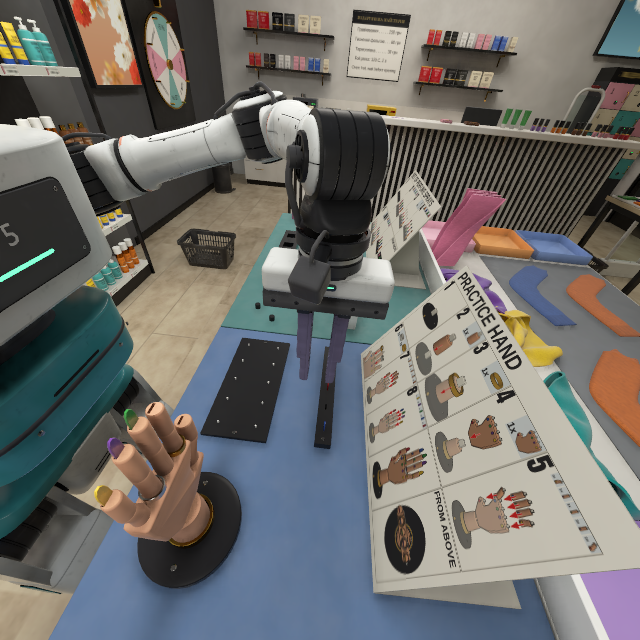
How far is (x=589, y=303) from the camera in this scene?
0.929 meters

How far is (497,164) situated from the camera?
2215mm

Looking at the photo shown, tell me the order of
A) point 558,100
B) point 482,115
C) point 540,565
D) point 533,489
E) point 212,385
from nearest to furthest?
point 540,565
point 533,489
point 212,385
point 482,115
point 558,100

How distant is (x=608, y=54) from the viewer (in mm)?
3550

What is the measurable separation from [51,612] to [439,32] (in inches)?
223.77

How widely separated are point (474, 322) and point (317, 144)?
364 millimetres

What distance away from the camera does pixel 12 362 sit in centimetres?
34.0

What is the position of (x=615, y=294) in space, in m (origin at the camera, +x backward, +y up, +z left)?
(-0.998, 0.090, -1.042)

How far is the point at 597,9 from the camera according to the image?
3.364 m

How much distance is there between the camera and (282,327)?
74.4 centimetres

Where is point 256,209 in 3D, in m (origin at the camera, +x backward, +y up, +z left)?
(-3.686, 1.439, 0.827)

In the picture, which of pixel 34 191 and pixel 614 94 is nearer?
pixel 34 191

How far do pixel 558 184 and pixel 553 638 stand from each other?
2898mm

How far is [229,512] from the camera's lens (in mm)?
409

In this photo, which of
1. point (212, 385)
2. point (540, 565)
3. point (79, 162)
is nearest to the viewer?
point (540, 565)

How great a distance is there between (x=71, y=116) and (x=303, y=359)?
273.9cm

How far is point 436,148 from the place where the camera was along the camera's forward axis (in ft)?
7.169

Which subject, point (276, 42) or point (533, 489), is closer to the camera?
point (533, 489)

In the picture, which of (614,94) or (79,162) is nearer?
(79,162)

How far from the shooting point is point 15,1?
156.2 cm

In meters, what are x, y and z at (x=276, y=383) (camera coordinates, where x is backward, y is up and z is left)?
(-0.598, -0.134, 0.092)

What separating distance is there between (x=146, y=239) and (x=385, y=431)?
3.161m

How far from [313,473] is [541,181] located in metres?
2.853
